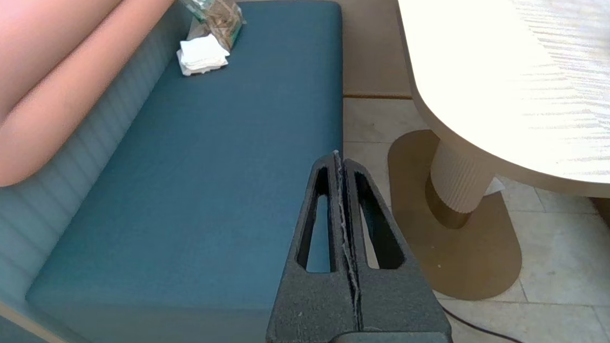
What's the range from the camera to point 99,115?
Approximately 0.777 m.
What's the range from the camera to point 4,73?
Approximately 0.514 m.
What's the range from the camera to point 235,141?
Approximately 0.821 m.
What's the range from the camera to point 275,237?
Approximately 0.640 m.
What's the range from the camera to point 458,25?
Approximately 0.551 m.
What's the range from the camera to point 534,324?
Approximately 0.932 m.
